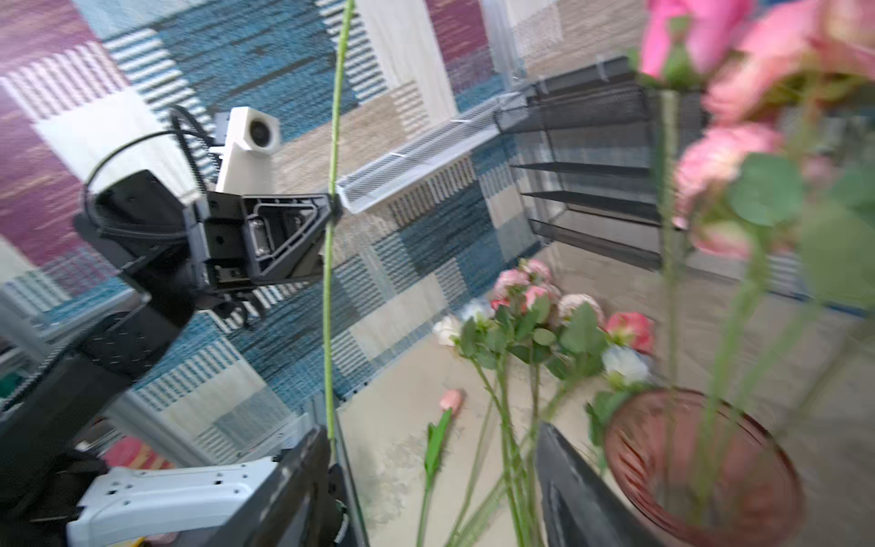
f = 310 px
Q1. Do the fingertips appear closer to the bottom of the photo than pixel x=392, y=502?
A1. no

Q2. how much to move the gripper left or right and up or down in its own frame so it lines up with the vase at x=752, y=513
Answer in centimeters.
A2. right 19.3; down 11.8

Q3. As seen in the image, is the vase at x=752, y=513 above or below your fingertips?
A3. below

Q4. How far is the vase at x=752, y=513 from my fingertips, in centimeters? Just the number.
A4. 23.0

